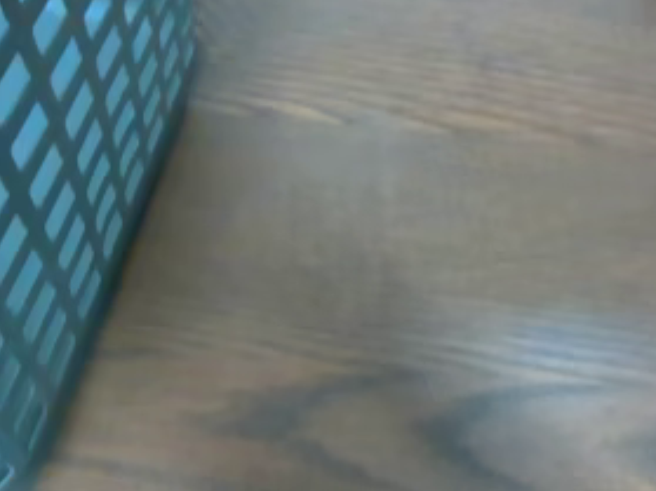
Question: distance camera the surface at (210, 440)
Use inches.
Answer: Somewhere near 15.7 in.

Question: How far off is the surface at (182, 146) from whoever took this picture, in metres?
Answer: Around 0.510 m.

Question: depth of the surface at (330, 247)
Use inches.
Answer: It's roughly 18.3 in from the lens.

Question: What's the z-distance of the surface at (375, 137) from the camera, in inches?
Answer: Depth: 20.2 in.

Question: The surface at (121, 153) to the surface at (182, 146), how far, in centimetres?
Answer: About 10.7 cm.

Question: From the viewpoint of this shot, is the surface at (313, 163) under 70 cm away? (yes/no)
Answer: yes

